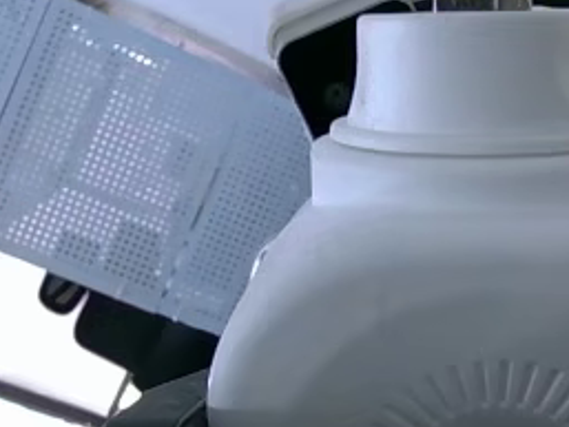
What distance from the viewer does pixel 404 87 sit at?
0.276 feet

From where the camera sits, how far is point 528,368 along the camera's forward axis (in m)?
0.075

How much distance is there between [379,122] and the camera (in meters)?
0.087

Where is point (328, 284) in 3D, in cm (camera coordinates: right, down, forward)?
(0.4, 0.7, 7.9)

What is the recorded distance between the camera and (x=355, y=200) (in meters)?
0.085

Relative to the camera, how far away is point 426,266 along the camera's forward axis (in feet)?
0.251

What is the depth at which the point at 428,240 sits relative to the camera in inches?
3.05

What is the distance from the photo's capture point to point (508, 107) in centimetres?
8.1

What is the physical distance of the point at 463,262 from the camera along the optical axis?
76 millimetres

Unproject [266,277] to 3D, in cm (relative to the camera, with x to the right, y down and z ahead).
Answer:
(-0.2, 0.6, 8.5)

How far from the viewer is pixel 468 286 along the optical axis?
0.076m
